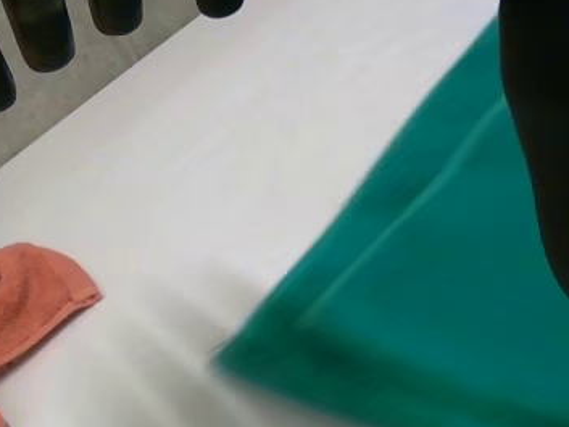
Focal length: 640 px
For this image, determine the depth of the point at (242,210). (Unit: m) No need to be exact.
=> 0.37 m
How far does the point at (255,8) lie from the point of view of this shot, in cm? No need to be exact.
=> 62 cm
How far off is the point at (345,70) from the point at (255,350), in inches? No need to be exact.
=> 10 in
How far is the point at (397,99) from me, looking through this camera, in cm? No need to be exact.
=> 41 cm
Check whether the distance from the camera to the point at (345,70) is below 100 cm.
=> Yes
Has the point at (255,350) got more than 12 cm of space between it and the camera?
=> Yes
